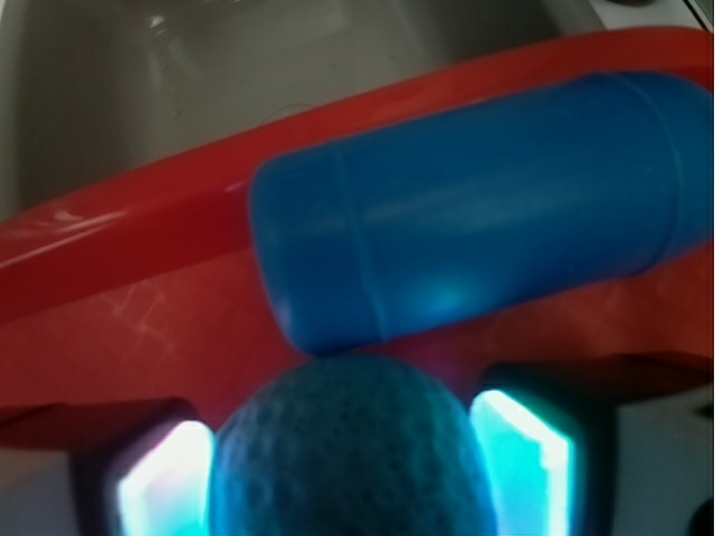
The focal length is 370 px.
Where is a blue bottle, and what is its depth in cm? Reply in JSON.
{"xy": [453, 217], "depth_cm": 5.1}
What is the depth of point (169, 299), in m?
0.078
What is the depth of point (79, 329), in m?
0.079
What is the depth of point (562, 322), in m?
0.070
